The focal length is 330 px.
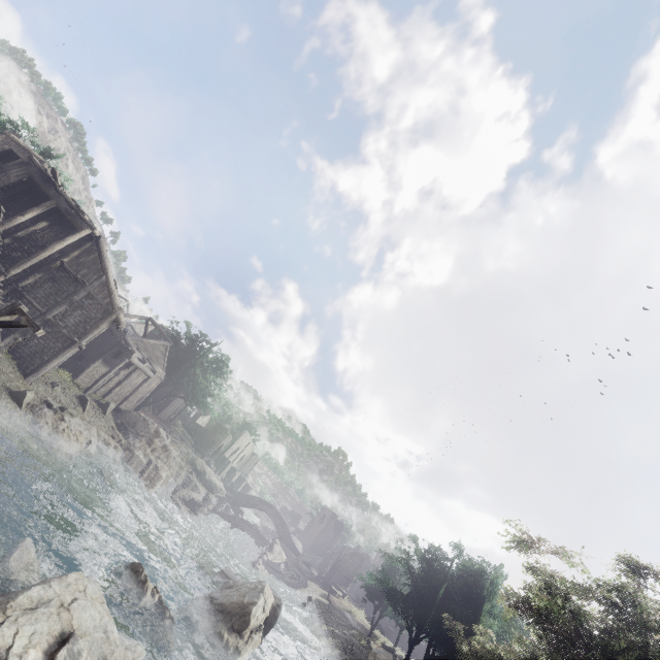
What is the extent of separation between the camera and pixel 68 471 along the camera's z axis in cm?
1898

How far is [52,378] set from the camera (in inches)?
936

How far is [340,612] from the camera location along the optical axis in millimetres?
39750

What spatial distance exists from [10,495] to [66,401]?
12.0 meters

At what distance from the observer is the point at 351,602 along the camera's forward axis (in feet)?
171

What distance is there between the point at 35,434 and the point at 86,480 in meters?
4.01

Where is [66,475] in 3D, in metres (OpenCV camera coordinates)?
(-14.75, 8.17, 18.47)

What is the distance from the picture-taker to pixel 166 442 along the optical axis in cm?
3169

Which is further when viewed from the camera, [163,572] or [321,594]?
[321,594]

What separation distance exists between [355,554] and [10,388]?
52096mm

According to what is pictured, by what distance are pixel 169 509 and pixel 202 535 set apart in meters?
4.63

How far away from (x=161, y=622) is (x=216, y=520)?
28.6m

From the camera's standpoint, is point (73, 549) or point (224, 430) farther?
point (224, 430)

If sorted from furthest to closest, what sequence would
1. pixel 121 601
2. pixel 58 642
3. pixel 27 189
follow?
1. pixel 27 189
2. pixel 121 601
3. pixel 58 642

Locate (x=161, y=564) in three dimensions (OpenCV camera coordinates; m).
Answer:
(-9.96, 13.85, 19.48)

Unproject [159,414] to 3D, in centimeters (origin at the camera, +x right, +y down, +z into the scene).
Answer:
(-2604, 1282, 5034)

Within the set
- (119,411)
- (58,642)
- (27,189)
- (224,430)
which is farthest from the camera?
(224,430)

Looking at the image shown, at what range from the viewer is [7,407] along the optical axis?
698 inches

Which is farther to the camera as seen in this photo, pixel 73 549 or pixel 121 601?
pixel 73 549

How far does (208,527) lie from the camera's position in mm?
35250

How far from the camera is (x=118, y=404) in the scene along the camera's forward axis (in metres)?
32.5

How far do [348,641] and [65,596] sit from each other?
31.1 m

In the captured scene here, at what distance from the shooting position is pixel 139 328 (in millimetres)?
60594
